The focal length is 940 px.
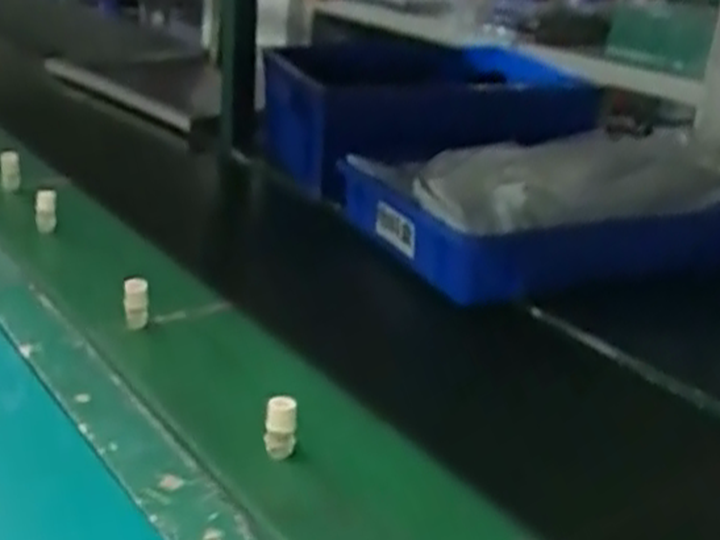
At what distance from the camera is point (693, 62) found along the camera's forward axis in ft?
7.899

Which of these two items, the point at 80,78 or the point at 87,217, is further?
the point at 80,78

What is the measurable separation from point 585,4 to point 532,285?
1.970 meters

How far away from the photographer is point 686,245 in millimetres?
905

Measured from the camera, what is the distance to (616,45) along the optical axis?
2390mm

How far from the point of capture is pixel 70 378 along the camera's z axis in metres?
0.727

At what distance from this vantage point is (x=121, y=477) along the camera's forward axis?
0.610 metres

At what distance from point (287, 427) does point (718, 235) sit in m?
0.532

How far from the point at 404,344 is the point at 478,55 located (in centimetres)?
49.2

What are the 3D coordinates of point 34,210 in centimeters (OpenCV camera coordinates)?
(-32.8, -6.0, 94.0)

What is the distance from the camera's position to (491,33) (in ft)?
8.764

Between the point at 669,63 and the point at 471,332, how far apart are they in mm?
1754

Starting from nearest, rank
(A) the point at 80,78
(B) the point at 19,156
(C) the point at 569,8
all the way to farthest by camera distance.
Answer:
(B) the point at 19,156, (A) the point at 80,78, (C) the point at 569,8

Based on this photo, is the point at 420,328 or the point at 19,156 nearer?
the point at 420,328

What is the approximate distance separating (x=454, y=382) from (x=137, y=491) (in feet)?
1.370

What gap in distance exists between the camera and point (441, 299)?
89.7 cm

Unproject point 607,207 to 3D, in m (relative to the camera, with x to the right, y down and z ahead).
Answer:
(0.251, -0.063, 0.955)

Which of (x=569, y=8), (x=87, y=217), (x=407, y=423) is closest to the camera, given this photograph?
(x=87, y=217)

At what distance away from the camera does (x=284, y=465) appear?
65.9 centimetres

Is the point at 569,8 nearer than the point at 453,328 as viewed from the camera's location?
No

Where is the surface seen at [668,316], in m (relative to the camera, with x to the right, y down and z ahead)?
(0.309, 0.047, 0.947)

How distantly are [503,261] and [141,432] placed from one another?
374 millimetres

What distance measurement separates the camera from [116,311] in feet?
2.690
